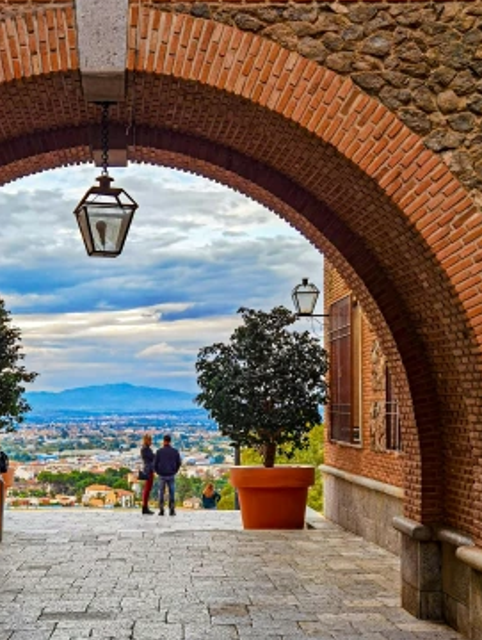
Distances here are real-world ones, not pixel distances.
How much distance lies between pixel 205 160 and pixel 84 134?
110 cm

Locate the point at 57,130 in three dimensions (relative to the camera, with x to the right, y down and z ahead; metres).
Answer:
(-1.56, -1.61, 9.26)

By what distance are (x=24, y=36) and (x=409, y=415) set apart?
4.22 m

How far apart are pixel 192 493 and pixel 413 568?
15.1 m

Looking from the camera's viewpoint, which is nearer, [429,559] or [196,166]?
[429,559]

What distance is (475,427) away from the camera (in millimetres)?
7562

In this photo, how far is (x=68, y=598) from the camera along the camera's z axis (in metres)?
9.26

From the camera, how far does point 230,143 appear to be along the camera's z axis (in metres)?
8.87

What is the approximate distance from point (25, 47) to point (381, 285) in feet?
11.7

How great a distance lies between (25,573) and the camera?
1070 cm

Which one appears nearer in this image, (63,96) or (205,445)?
(63,96)

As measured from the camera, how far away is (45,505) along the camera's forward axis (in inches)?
800

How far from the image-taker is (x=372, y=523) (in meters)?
13.9

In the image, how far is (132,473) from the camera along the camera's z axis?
1885 centimetres

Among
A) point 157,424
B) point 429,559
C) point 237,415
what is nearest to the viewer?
point 429,559

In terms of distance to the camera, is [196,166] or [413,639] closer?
[413,639]

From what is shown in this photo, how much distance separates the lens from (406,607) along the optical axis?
8.82 m

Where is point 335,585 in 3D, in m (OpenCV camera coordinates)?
(0.89, 2.50, 10.12)

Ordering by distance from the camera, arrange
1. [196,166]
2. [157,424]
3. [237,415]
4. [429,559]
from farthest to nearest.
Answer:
[157,424], [237,415], [196,166], [429,559]

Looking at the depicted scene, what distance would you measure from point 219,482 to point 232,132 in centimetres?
1599

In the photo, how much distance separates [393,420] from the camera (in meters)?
13.0

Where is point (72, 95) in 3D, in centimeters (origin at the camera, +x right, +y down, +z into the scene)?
(-123, -163, 792)

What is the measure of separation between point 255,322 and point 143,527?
133 inches
